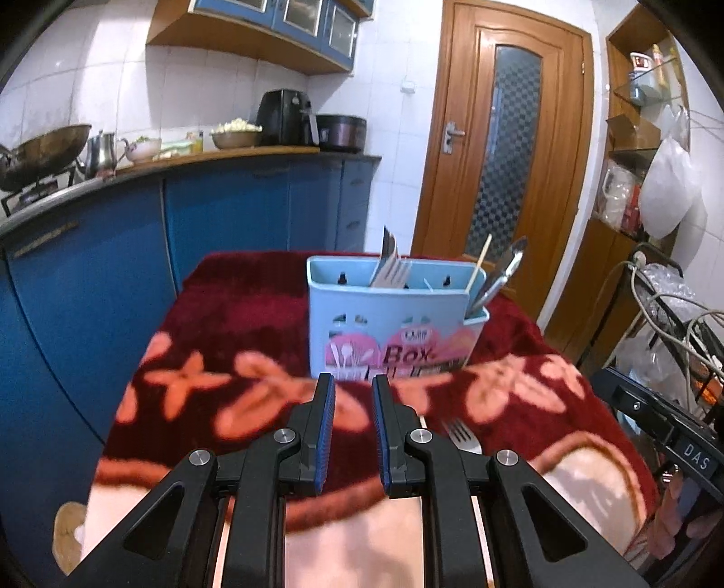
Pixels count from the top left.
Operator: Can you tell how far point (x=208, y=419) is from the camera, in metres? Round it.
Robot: About 0.21 m.
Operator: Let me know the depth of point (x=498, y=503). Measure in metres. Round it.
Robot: About 0.05 m.
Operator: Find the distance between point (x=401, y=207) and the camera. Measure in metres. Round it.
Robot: About 1.50 m.
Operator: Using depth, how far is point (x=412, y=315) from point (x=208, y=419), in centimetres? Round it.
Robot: About 21 cm.
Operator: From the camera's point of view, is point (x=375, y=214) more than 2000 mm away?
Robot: Nope.
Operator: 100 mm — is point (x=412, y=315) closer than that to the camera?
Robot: Nope.
